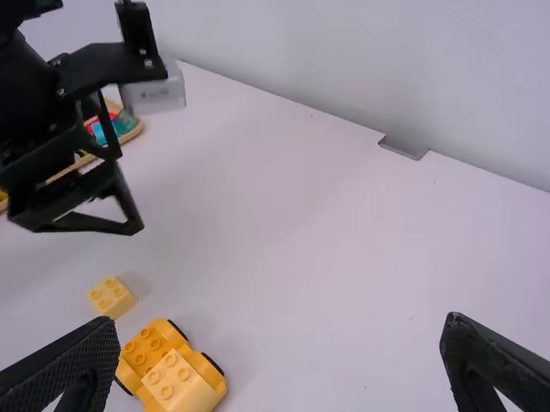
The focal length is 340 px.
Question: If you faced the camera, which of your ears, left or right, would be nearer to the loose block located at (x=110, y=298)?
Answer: right

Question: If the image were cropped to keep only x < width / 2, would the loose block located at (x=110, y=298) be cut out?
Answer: no

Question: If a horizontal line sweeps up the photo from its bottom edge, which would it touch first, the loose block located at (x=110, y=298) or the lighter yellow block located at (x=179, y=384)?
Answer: the lighter yellow block

